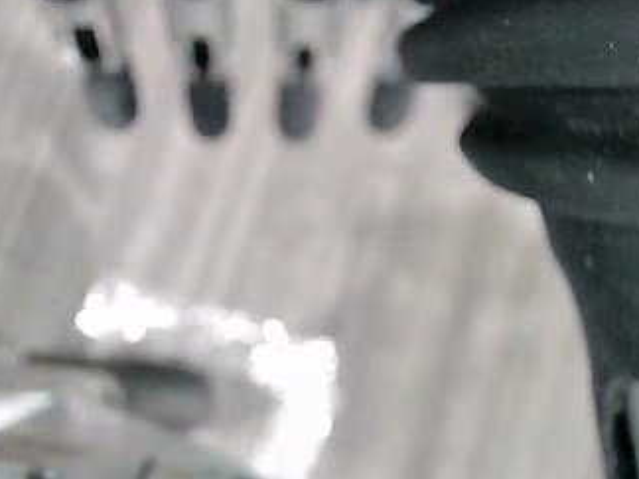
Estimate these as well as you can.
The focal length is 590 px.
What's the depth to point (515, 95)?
2.6 in
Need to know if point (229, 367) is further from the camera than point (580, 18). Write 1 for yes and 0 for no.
1
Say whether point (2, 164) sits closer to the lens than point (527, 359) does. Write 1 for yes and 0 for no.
1
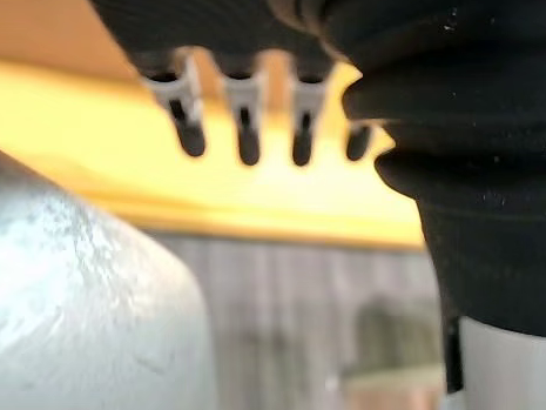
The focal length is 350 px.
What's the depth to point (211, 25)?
3.5 in
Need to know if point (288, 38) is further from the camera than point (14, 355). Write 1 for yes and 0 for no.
1
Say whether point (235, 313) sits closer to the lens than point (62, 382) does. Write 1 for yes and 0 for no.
0
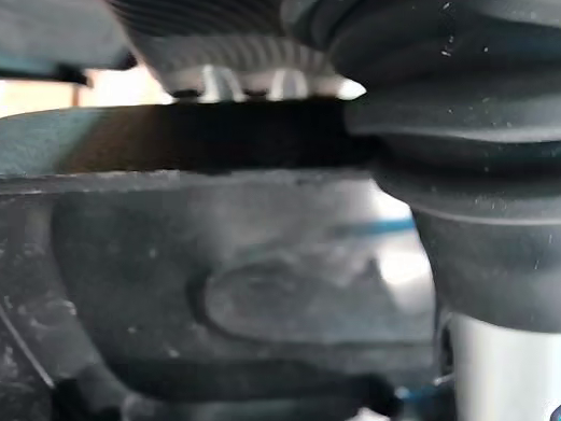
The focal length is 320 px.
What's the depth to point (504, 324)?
2.7 in
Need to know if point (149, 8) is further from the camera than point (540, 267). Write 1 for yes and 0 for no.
1
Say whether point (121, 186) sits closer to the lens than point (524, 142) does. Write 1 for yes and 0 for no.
0
